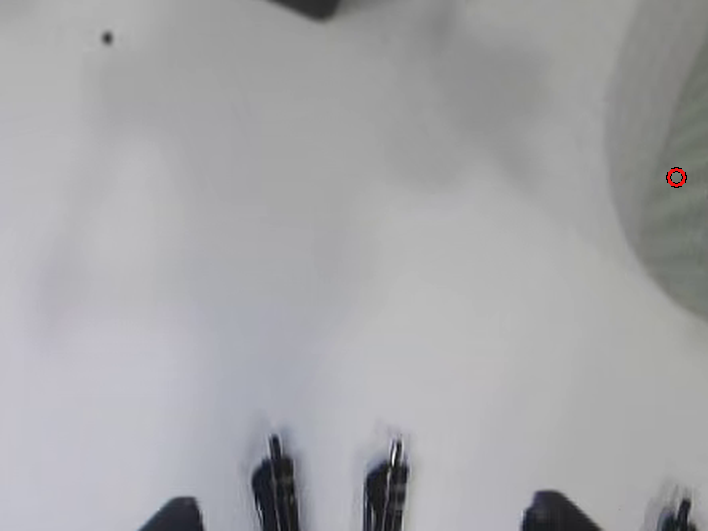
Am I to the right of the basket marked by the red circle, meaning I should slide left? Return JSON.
{"result": false}

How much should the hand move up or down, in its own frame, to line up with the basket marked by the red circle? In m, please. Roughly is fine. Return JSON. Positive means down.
{"down_m": -0.02}

